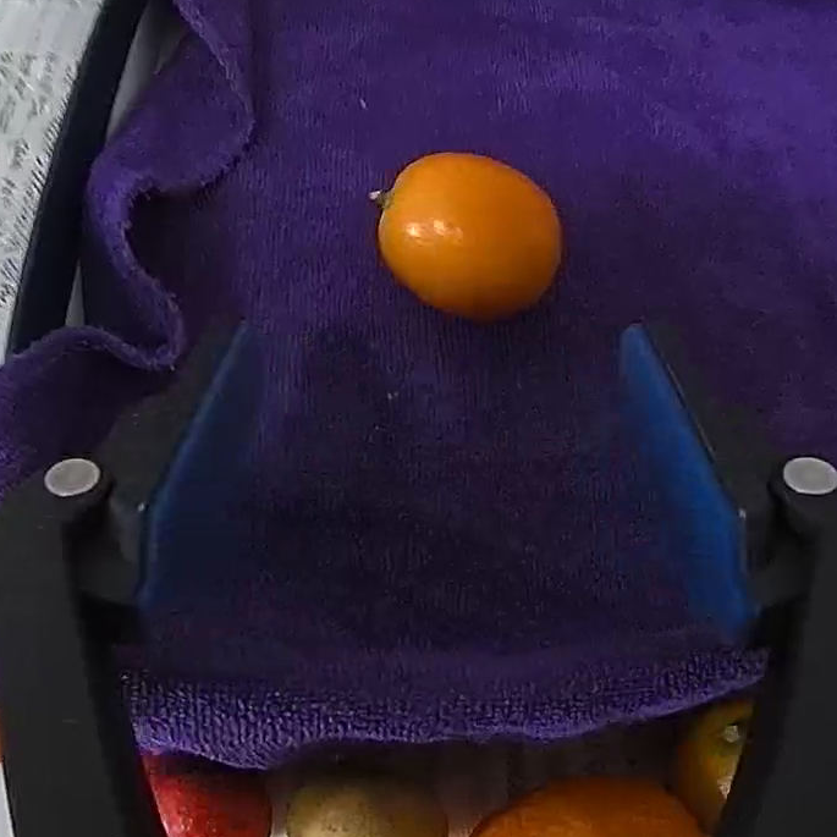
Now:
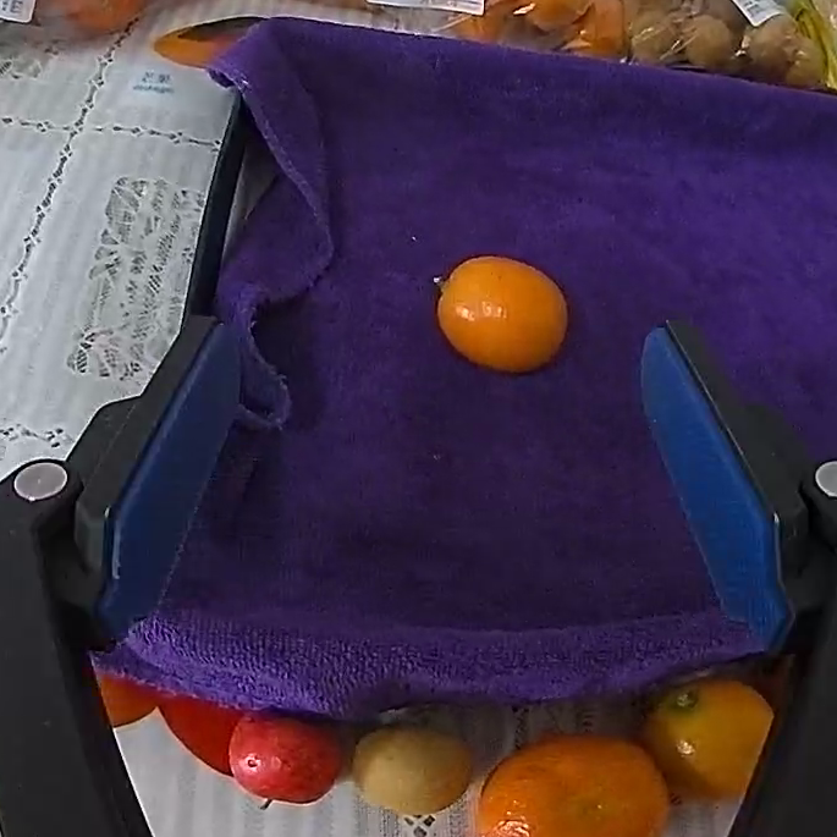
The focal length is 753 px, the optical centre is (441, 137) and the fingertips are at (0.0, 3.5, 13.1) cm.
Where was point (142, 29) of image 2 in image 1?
out of view
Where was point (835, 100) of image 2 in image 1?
out of view
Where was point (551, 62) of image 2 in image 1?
out of view
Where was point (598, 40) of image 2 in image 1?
out of view
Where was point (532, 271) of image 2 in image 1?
[506, 167]
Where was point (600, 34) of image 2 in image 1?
out of view
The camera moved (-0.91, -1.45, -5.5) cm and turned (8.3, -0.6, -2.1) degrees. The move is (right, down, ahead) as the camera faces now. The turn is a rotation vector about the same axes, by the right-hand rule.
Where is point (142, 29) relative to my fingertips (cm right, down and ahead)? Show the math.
Same point in image 1: out of view, so can't triangulate
Estimated depth ≈ 29.9 cm
Right of the camera ≈ -12.7 cm
Down from the camera ≈ -4.6 cm
Offset = (right, down, depth) - fingertips = (-12.7, -4.6, 29.9) - (0.0, 3.5, 13.1) = (-12.7, -8.1, 16.8) cm
Between the fingers? no
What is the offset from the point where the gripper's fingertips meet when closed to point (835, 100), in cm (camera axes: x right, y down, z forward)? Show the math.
Same point in image 1: out of view, so can't triangulate
Estimated depth ≈ 29.6 cm
Right of the camera ≈ 17.2 cm
Down from the camera ≈ -1.6 cm
Offset = (right, down, depth) - fingertips = (17.2, -1.6, 29.6) - (0.0, 3.5, 13.1) = (17.2, -5.1, 16.5) cm
Between the fingers? no
